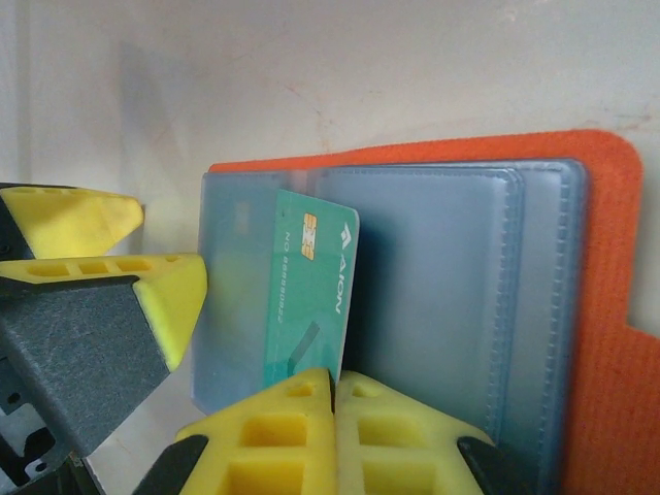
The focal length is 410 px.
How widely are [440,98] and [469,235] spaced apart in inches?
1.33

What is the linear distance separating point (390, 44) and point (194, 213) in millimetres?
116

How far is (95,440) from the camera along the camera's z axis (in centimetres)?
12.2

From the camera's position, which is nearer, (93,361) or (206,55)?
(93,361)

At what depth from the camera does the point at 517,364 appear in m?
0.071

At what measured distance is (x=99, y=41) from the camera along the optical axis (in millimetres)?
294

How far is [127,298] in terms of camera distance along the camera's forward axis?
0.117m

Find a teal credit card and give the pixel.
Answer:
[309,289]

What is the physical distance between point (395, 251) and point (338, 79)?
55 mm

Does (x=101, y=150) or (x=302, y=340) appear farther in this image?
(x=101, y=150)

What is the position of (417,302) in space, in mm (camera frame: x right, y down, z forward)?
(19, 12, 85)

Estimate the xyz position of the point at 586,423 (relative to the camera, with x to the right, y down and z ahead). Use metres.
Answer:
(0.044, 0.030, 0.068)

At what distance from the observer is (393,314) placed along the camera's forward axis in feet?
0.294

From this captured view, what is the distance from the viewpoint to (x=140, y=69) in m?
0.229

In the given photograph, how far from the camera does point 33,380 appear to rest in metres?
0.107

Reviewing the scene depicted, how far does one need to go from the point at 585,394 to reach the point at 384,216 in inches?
1.97

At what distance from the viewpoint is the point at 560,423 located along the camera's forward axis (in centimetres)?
6.9

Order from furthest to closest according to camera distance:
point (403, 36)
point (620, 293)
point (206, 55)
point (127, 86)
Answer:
point (127, 86) → point (206, 55) → point (403, 36) → point (620, 293)
